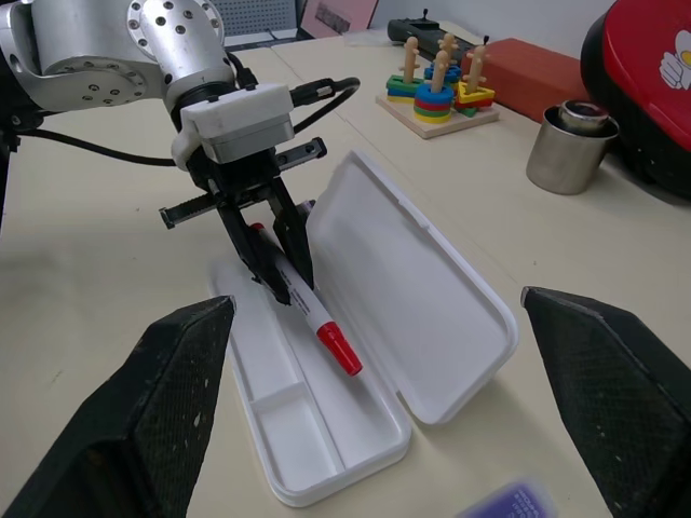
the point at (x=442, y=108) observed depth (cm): 55.2
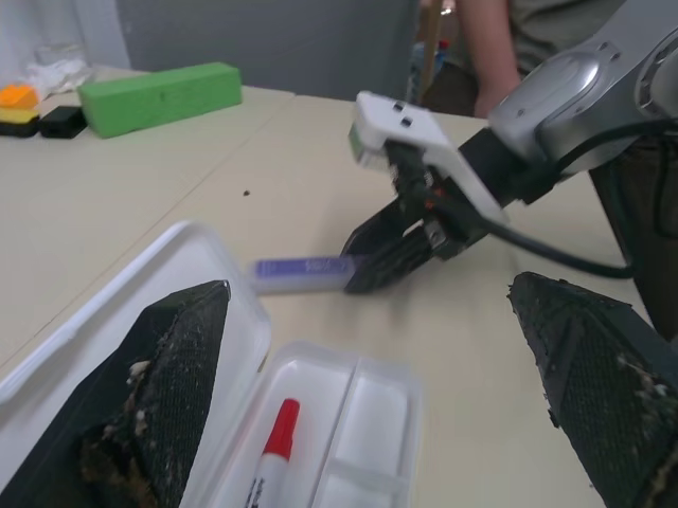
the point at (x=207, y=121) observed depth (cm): 55.4
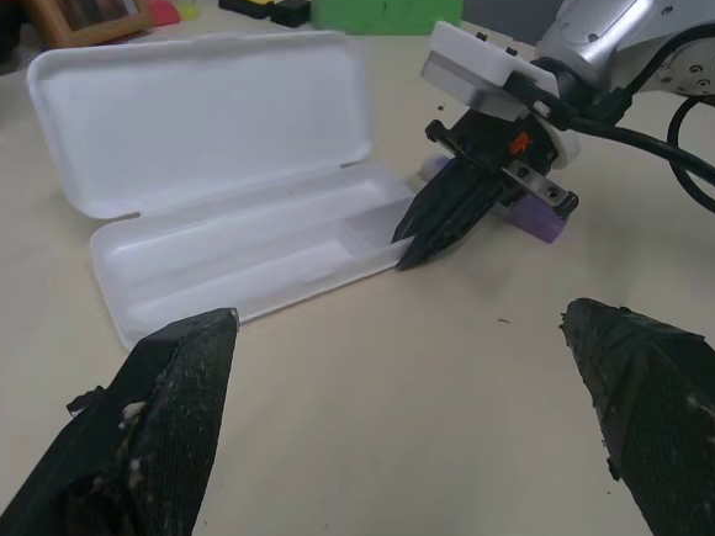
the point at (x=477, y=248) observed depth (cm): 31.4
